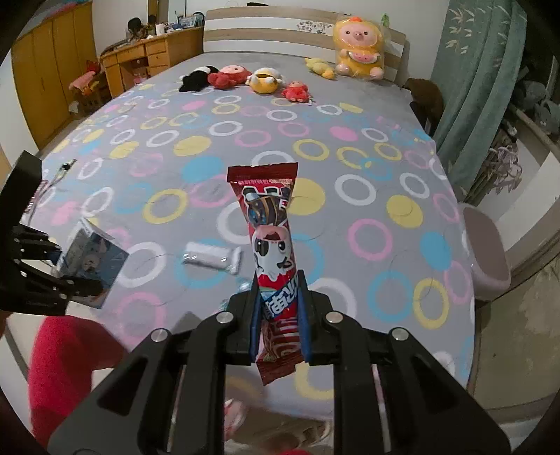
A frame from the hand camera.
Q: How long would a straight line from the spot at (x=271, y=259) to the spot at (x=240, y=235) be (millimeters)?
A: 311mm
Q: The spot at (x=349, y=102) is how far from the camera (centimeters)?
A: Looks like 86.6cm.
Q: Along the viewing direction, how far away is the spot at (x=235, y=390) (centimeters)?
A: About 24.6cm.
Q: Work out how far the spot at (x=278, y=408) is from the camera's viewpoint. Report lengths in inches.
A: About 9.1in from the camera.
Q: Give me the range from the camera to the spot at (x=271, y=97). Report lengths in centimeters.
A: Close to 81.4cm.
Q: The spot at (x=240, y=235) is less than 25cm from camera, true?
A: No.
